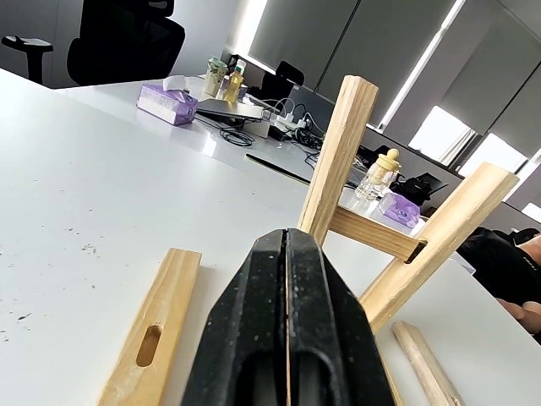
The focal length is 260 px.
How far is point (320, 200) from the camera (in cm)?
20.8
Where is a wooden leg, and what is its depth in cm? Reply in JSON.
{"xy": [356, 101], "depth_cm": 18.4}
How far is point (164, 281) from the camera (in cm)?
22.5
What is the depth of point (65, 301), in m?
0.193
